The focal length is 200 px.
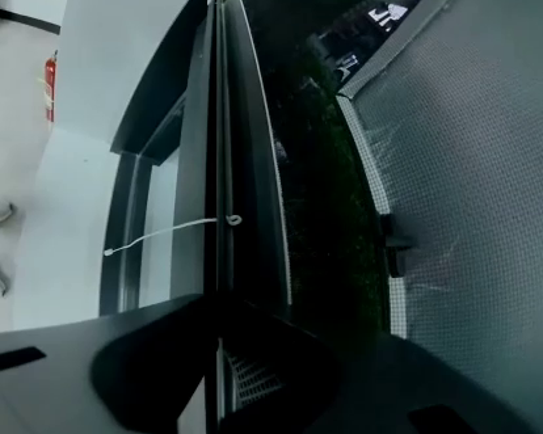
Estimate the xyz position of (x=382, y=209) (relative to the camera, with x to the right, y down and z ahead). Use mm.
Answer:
(229, -13, 402)

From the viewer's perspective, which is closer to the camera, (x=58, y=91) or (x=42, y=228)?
(x=58, y=91)

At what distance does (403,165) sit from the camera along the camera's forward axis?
38.0cm

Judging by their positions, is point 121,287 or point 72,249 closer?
point 72,249

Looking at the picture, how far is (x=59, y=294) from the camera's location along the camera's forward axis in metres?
0.418

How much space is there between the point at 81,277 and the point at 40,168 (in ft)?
1.434

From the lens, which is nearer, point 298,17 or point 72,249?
point 298,17

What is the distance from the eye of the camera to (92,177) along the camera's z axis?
55.2cm

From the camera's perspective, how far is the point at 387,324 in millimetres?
349

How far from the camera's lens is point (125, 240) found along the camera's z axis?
61.9 cm

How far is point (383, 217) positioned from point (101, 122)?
2.869 feet

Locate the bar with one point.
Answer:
(231,119)

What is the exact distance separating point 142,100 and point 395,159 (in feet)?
2.174

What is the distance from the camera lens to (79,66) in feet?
0.906

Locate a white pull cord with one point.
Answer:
(163, 230)

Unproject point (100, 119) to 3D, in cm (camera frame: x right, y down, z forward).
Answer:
(-57.4, -33.0, 46.9)

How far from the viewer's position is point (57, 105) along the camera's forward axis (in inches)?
13.93

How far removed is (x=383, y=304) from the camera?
35.6cm

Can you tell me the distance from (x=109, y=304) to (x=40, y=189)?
49.7 centimetres
